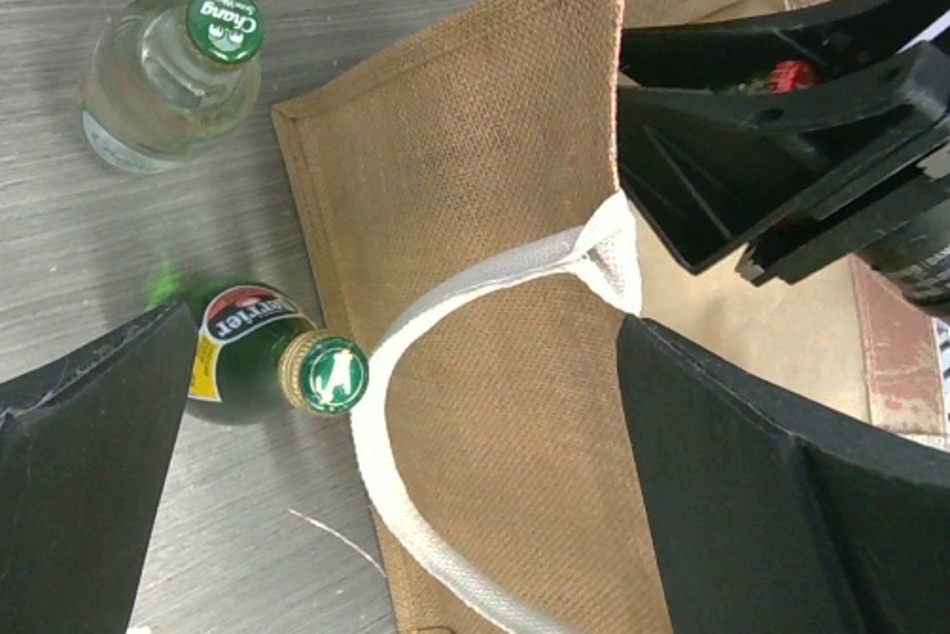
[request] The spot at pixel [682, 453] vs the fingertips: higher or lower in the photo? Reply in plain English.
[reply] In the photo, the spot at pixel [682, 453] appears lower than the fingertips.
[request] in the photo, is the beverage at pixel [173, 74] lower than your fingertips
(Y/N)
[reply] N.
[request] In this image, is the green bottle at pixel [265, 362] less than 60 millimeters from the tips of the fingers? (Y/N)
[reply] N.
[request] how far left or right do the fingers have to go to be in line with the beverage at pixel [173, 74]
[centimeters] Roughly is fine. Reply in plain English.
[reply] The lateral shift required before the jaws line up with the beverage at pixel [173, 74] is 8 centimeters to the left.
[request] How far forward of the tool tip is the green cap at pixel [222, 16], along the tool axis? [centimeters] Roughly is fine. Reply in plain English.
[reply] For the fingertips to be even with the green cap at pixel [222, 16], the arm must advance 13 centimeters.
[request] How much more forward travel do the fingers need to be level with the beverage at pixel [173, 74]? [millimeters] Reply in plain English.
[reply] The fingertips would come level with the beverage at pixel [173, 74] after a forward move of 128 millimeters.
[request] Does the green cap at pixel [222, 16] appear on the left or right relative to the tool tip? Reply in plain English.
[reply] Aligning the TCP with the green cap at pixel [222, 16] requires a shift to the left.
